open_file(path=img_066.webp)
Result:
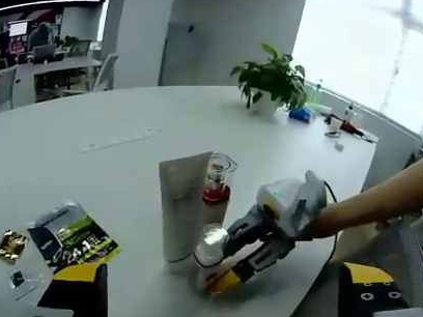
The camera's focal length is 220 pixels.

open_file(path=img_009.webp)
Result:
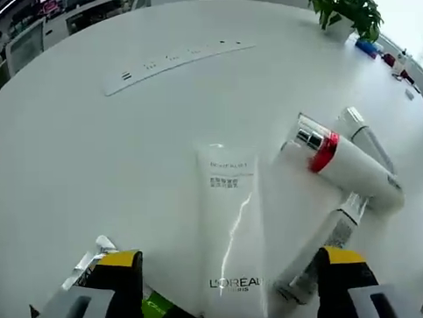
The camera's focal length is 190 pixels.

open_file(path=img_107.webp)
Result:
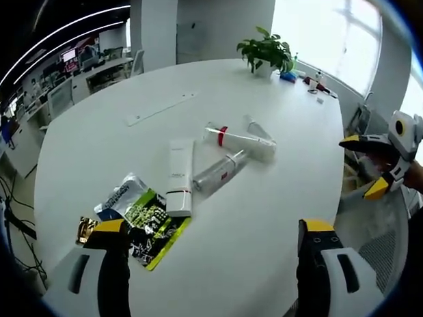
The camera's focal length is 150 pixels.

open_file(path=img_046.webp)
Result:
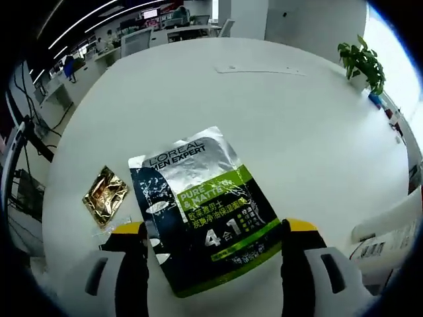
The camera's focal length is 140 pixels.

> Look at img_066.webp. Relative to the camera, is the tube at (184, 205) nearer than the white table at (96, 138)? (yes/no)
yes
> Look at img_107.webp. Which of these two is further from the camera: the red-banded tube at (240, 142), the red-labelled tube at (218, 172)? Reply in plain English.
That would be the red-banded tube.
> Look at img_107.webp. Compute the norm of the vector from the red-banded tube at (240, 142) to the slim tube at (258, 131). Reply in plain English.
I'd say 7.9 centimetres.
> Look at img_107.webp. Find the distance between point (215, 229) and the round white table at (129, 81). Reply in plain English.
Somewhere around 90.6 centimetres.
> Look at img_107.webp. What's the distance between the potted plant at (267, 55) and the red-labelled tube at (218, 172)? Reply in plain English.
It comes to 83.3 centimetres.
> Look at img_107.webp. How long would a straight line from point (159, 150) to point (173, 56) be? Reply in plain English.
Somewhere around 304.1 centimetres.
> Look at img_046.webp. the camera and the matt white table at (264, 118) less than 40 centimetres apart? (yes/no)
yes
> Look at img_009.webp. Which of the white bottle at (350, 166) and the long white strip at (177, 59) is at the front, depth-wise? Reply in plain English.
The white bottle is closer.
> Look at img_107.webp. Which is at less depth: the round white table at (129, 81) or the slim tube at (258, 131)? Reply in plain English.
The slim tube is closer.
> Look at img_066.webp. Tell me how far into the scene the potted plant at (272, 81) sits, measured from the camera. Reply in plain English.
Looks like 97.5 centimetres.
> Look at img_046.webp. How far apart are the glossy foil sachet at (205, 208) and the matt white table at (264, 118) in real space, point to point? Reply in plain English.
My estimate is 14.8 centimetres.
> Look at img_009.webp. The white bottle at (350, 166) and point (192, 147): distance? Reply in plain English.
My estimate is 15.7 centimetres.
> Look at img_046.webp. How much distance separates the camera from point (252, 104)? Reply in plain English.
I'd estimate 21.0 centimetres.
